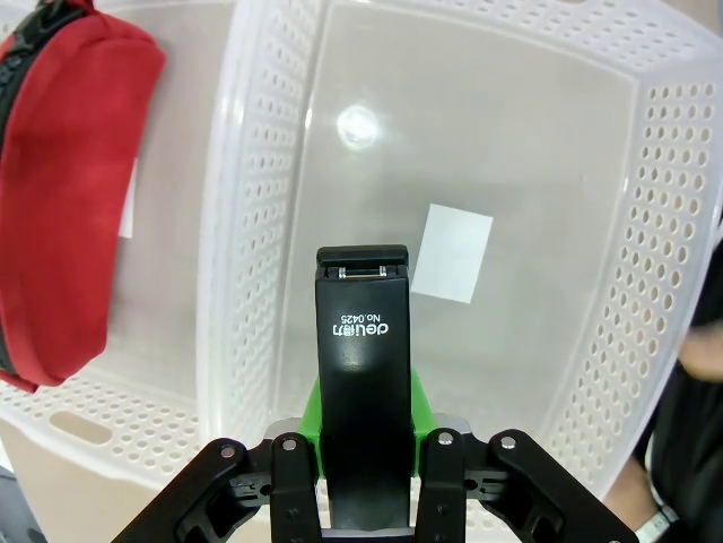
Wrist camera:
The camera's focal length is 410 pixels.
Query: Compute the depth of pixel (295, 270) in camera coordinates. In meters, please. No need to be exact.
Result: 0.23m.
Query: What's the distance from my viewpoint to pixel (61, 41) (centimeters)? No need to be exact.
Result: 12cm.
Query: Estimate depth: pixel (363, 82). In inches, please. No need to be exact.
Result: 8in.
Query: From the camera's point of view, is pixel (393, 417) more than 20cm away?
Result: No.
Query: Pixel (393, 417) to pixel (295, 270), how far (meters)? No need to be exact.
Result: 0.14m.
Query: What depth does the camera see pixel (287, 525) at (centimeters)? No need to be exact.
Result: 8cm.
